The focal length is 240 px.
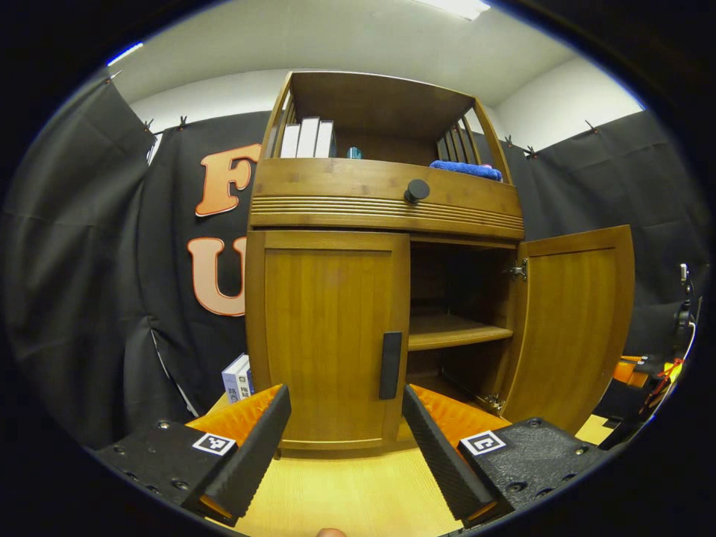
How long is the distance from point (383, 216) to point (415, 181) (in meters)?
0.088

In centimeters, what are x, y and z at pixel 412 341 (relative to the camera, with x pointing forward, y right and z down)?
(42.6, 10.4, 15.8)

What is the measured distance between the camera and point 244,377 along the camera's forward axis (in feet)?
1.501

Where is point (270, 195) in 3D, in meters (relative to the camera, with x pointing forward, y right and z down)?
(0.365, -0.146, -0.140)

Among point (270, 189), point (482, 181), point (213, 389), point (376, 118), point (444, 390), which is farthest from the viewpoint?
point (213, 389)

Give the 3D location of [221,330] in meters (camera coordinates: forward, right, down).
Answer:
(0.741, -0.495, 0.257)

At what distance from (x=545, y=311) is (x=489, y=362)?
245 mm

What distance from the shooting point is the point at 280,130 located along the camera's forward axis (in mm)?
465

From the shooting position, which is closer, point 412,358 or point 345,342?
point 345,342

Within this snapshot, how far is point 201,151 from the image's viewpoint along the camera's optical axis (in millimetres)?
708

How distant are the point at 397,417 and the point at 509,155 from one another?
1.367 meters

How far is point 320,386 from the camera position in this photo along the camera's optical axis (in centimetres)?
36.9

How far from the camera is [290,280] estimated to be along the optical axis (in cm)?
36.9

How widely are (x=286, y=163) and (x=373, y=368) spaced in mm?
443

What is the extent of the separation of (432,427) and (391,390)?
1.022 ft

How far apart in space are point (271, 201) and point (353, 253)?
171 millimetres

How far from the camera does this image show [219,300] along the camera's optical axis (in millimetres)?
730

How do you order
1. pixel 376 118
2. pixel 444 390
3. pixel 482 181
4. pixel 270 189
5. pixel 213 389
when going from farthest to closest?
pixel 213 389 → pixel 376 118 → pixel 444 390 → pixel 482 181 → pixel 270 189

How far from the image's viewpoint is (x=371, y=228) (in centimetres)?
39.6

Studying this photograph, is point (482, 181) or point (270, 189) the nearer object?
point (270, 189)

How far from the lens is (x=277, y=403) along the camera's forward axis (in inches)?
4.55

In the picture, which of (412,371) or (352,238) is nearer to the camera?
(352,238)

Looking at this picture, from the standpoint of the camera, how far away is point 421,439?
9.2cm
